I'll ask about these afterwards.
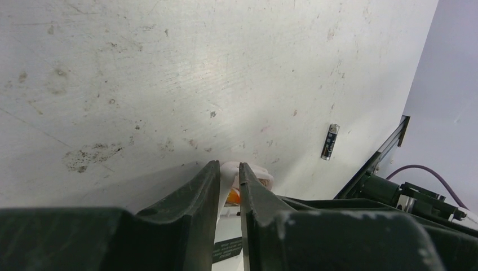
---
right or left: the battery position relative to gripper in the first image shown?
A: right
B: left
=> A: right
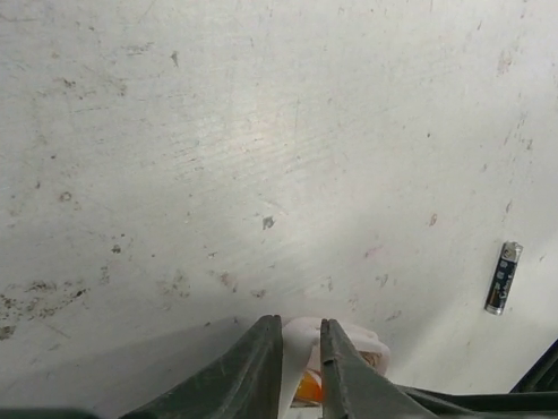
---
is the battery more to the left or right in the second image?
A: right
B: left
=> A: right
